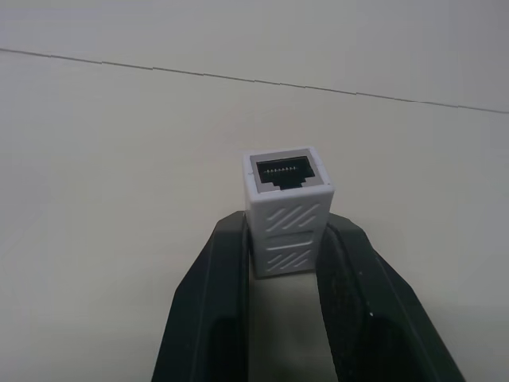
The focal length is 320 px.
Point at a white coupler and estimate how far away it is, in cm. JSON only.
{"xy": [286, 208], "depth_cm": 7.8}
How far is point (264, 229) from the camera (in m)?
0.081
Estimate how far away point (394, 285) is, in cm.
6.3
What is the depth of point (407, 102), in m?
0.175
